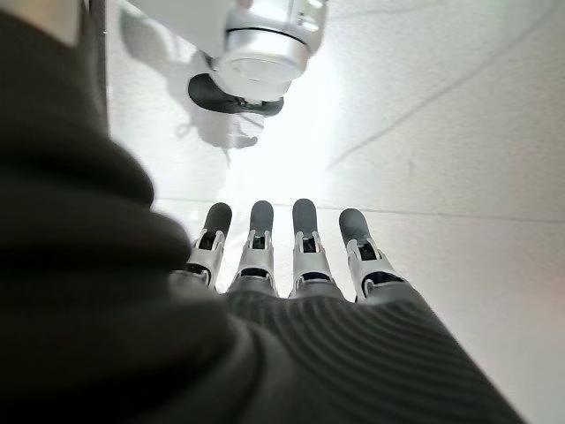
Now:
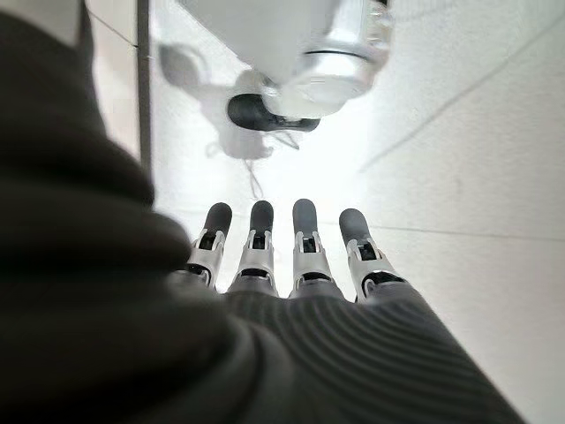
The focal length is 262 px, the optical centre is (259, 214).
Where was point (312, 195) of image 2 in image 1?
[276, 177]
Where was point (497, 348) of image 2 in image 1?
[444, 318]
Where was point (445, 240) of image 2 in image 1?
[398, 220]
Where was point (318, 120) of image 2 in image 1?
[280, 103]
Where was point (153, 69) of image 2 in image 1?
[110, 45]
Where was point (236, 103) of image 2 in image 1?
[196, 83]
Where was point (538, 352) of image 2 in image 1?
[482, 321]
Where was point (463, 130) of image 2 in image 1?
[417, 115]
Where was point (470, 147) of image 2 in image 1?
[423, 132]
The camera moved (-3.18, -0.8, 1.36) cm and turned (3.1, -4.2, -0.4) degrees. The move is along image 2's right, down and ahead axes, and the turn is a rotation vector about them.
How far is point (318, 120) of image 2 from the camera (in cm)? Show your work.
Same point in image 1: (280, 103)
Lens distortion: small
With the camera's turn undone = (280, 103) rotated by (-3.1, 4.2, 0.4) degrees = (300, 119)
Shift in x = 300 - 318 = -18 px
Pixels from centre = 300 - 259 = 41 px
Depth = (focal length × move right - pixels from centre × move ahead) / shift = (262 × (-3.18) - 41 × 1.36) / (-18) = (-833.16 - 55.76) / (-18) = -888.92 / (-18) = 49.4 cm
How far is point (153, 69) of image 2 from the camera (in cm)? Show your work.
Same point in image 1: (110, 45)
Lens distortion: small
With the camera's turn undone = (110, 45) rotated by (-3.1, 4.2, 0.4) degrees = (140, 69)
Shift in x = 140 - 153 = -13 px
Pixels from centre = 140 - 259 = -119 px
Depth = (focal length × move right - pixels from centre × move ahead) / shift = (262 × (-3.18) - (-119) × 1.36) / (-13) = (-833.16 - (-161.84)) / (-13) = -671.32 / (-13) = 51.6 cm
